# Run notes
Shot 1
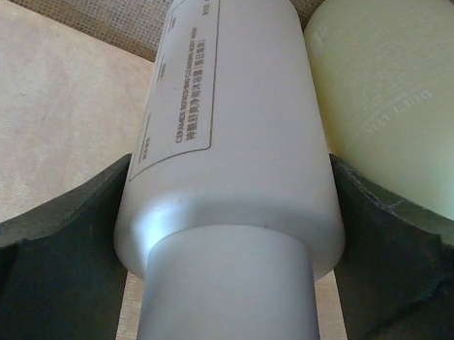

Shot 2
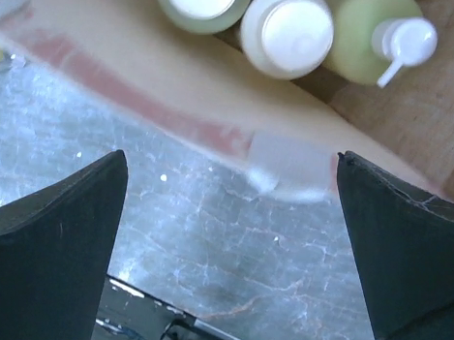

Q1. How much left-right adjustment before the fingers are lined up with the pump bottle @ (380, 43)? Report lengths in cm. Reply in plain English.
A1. Relative to the jaws, the side-to-side position of the pump bottle @ (380, 43) is 10.0 cm to the right.

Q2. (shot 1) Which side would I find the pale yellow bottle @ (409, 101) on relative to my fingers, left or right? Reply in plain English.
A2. Relative to my fingers, the pale yellow bottle @ (409, 101) is on my right.

